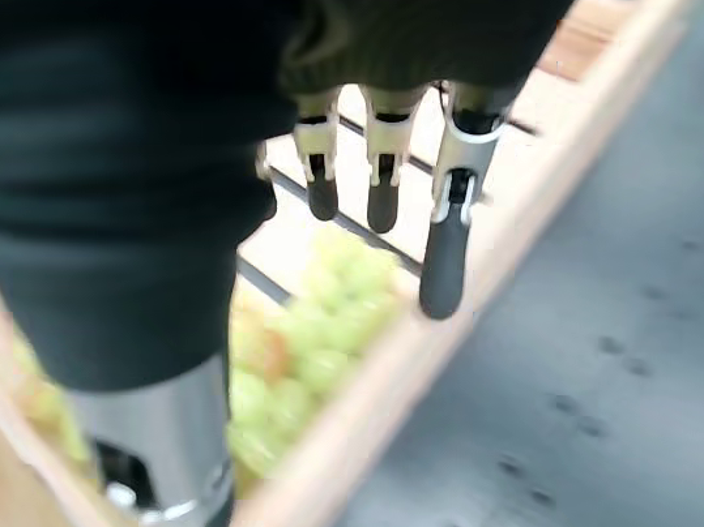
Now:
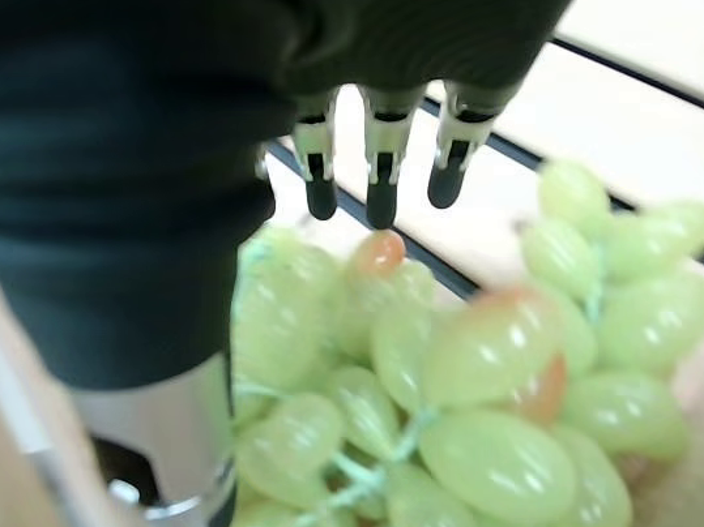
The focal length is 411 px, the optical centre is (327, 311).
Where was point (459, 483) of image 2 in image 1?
[240, 433]
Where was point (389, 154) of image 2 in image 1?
on the gripper
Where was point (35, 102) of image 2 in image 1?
on the gripper
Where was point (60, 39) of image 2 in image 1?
on the gripper
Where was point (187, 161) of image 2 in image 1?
on the gripper
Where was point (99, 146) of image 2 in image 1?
on the gripper
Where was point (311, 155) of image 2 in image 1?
on the gripper
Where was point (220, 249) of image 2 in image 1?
on the gripper
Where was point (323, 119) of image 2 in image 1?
on the gripper
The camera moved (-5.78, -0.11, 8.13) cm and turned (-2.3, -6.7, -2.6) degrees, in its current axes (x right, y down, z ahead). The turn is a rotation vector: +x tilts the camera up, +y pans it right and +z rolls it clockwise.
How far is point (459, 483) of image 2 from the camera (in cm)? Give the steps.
Same point in image 1: (240, 433)
Lens distortion: small
With the camera's turn undone = (240, 433) rotated by (2.3, 6.7, 2.6) degrees = (285, 410)
Disparity in x = 285 - 459 = -174 px
Pixels from centre = 285 - 327 = -42 px
Depth = (focal length × move right - pixels from centre × move ahead) / disparity = (411 × (-5.78) - (-42) × 8.13) / (-174) = (-2375.58 - (-341.46)) / (-174) = -2034.12 / (-174) = 11.7 cm
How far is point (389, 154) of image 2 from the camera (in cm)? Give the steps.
Same point in image 1: it moves with the camera, so can't triangulate
Estimated depth ≈ 13.9 cm
